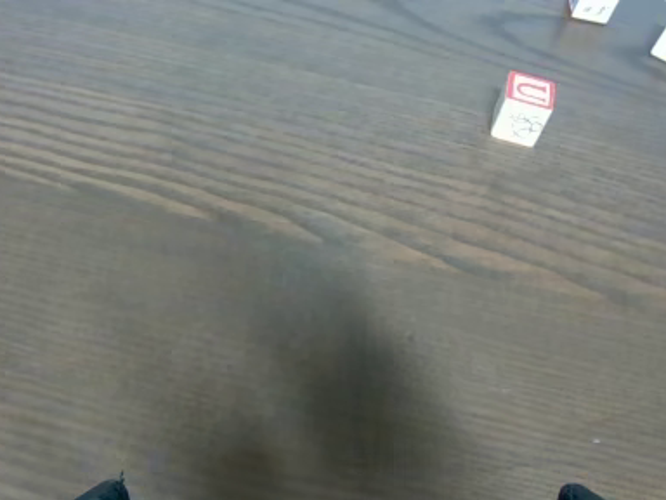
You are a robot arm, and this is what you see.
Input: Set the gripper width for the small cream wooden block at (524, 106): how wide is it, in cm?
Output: Close to 3.2 cm.
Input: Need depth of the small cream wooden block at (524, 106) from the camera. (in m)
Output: I'd say 0.345 m.
